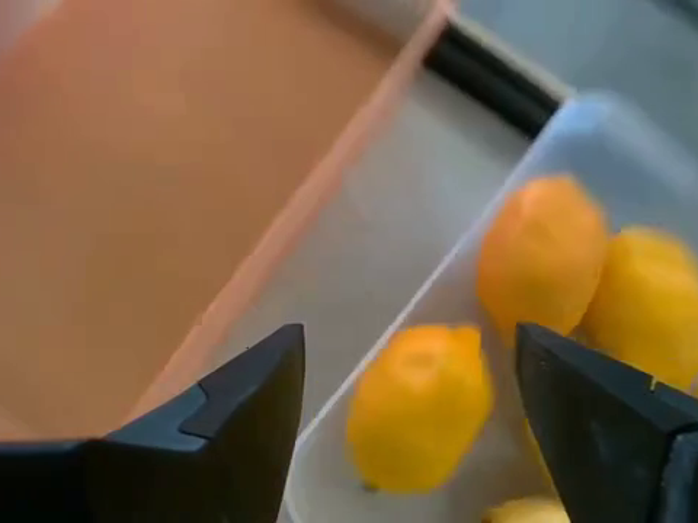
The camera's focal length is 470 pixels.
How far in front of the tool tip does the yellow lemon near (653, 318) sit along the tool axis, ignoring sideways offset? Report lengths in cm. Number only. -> 7.3
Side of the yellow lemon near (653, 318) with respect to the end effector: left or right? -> right
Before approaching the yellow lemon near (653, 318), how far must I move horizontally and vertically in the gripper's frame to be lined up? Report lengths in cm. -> right: 10.2 and down: 3.2
